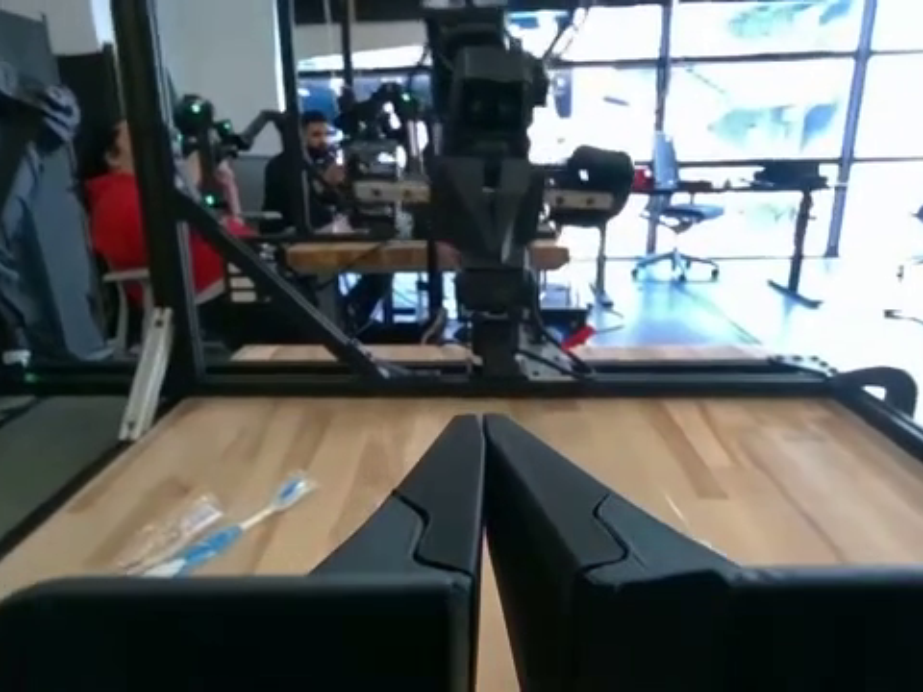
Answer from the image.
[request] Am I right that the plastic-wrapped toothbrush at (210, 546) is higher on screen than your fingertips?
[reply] no
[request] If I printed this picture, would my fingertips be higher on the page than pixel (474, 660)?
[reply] yes
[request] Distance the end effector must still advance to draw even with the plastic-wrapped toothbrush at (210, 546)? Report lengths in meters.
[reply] approx. 0.271m
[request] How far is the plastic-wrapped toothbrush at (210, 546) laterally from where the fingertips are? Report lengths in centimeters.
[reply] left: 16.8cm
